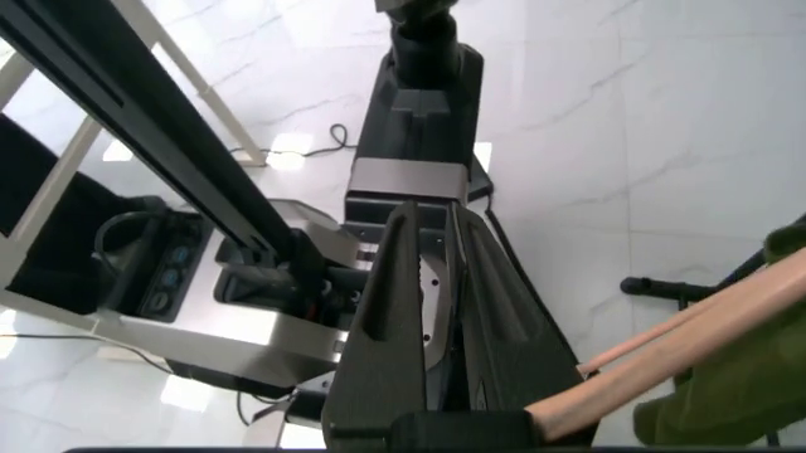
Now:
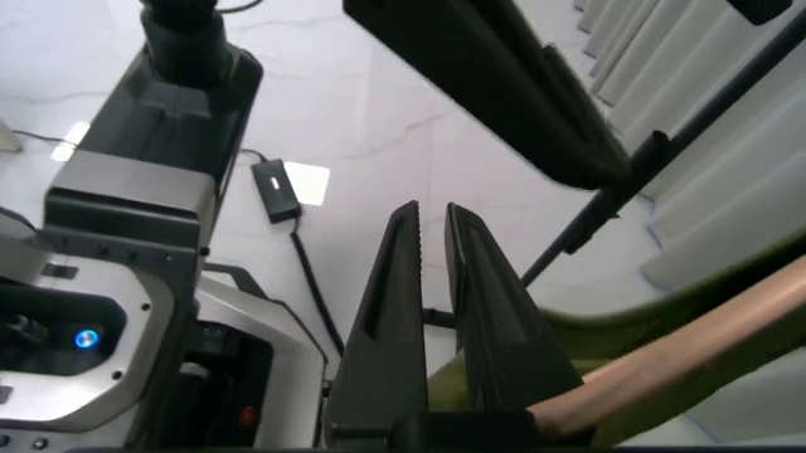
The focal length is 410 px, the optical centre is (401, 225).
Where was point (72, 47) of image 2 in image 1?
[284, 73]
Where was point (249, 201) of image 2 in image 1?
hidden
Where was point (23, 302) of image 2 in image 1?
[351, 281]
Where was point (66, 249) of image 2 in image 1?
[365, 239]
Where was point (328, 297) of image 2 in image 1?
[529, 270]
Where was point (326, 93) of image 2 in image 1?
[500, 67]
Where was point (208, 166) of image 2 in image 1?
[457, 157]
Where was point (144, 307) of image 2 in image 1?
[433, 283]
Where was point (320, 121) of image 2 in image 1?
[497, 96]
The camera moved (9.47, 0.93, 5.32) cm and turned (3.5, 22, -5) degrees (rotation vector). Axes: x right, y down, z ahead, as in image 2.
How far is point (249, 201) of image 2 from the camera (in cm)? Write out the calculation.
Match in image 1: hidden, so can't triangulate
Estimated depth ≈ 125.9 cm
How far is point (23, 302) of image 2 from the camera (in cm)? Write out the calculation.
Match in image 1: (351, 281)
Lens distortion: small
Corrected for the turn = (351, 281) rotated by (-3.5, -22, 5) degrees = (166, 304)
Shift in x = 166 - 23 = 143 px
Pixels from centre = 166 - 401 = -235 px
Depth = (focal length · move right - pixels from centre · move ahead) / shift = (410 · 9.47 - (-235) · 5.32) / 143 = (3882.7 - (-1250.2)) / 143 = 5132.9 / 143 = 35.9 cm
